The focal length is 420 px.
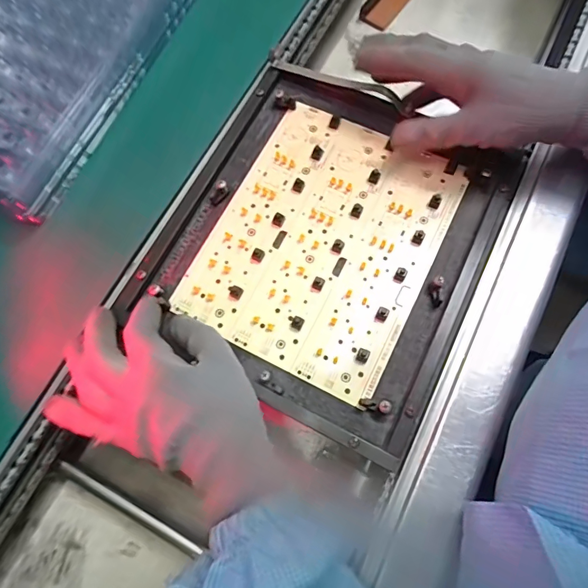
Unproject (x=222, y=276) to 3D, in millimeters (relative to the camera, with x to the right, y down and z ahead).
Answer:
(-57, -14, 328)

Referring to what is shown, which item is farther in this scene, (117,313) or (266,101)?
(266,101)

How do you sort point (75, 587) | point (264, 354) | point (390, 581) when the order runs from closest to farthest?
point (390, 581), point (264, 354), point (75, 587)

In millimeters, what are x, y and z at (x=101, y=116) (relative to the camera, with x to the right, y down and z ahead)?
(-164, -151, 354)

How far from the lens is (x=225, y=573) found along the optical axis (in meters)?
0.219

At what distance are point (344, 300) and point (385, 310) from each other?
0.032m

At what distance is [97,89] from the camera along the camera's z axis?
34.9 cm

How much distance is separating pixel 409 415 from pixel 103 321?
0.229 metres

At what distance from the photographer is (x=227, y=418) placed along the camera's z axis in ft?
0.874

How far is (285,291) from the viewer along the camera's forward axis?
324 mm

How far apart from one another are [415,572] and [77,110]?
0.420 m

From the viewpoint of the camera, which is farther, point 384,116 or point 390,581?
point 384,116

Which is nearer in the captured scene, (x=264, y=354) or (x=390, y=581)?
(x=390, y=581)

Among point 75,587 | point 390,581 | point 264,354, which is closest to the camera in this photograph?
point 390,581

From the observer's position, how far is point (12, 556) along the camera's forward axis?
0.370 m

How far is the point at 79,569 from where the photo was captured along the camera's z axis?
0.363m

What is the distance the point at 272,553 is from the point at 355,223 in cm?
23.6

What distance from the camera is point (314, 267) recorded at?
1.078 feet

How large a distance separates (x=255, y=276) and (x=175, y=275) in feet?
0.210

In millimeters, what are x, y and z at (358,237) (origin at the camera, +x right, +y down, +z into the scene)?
(52, -46, 336)

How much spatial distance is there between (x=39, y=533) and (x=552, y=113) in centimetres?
53.2

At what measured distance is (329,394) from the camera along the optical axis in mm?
301

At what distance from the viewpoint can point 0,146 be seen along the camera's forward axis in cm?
32.9
